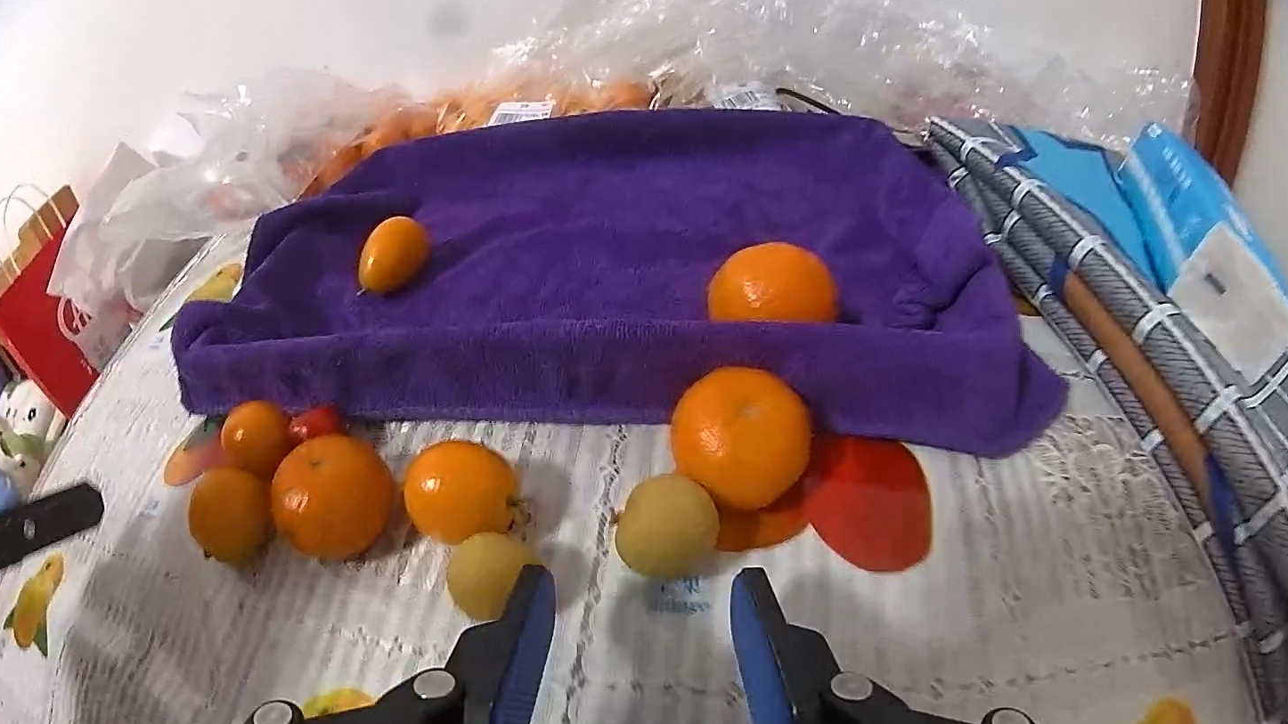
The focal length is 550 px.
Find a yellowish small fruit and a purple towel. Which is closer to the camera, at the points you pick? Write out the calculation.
Yellowish small fruit: at (668, 526), depth ≈ 13.5 cm
Purple towel: at (579, 237), depth ≈ 25.0 cm
Depths: 13.5 < 25.0
Answer: yellowish small fruit
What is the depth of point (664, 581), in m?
0.148
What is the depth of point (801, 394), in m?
0.159
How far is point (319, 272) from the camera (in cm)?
24.8
